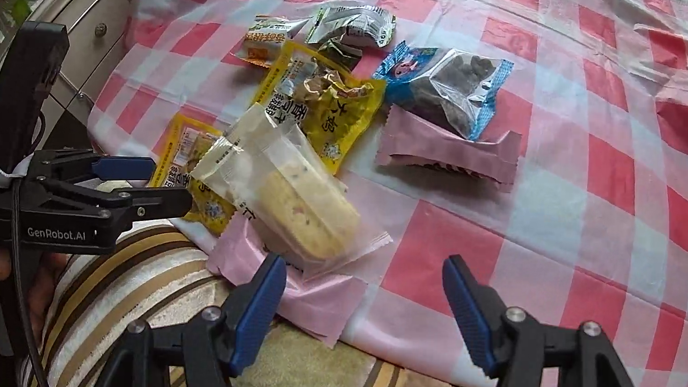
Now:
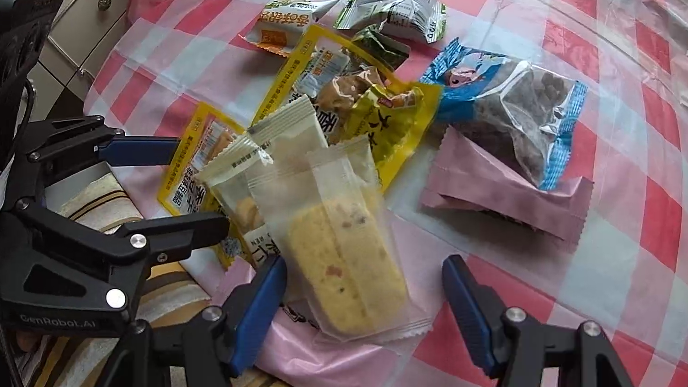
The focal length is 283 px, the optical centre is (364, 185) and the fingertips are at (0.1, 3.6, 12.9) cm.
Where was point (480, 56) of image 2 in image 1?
[420, 52]
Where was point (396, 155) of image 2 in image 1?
[352, 132]
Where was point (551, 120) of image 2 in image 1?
[478, 91]
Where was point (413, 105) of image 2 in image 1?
[365, 95]
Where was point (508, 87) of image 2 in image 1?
[437, 69]
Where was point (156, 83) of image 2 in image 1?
[159, 98]
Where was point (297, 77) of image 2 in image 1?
[277, 81]
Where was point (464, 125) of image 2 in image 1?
[407, 104]
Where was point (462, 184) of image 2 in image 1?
[405, 144]
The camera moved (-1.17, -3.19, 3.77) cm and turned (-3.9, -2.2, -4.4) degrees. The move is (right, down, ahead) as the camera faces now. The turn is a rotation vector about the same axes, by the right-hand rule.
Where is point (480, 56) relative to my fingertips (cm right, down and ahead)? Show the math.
In image 1: (420, 52)
Lens distortion: too large to triangulate
Depth by eye ≈ 14.0 cm
Right of the camera ≈ 6.6 cm
Down from the camera ≈ -7.4 cm
Offset = (right, down, depth) - fingertips = (6.6, -7.4, 14.0) - (0.1, 3.6, 12.9) = (6.5, -11.0, 1.1) cm
Is that point where the fingertips would close? no
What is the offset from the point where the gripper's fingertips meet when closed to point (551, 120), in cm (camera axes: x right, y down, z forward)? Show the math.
In image 1: (478, 91)
Lens distortion: too large to triangulate
Depth by eye ≈ 12.0 cm
Right of the camera ≈ 9.6 cm
Down from the camera ≈ -3.3 cm
Offset = (right, down, depth) - fingertips = (9.6, -3.3, 12.0) - (0.1, 3.6, 12.9) = (9.5, -6.9, -0.9) cm
Is that point where the fingertips would close? no
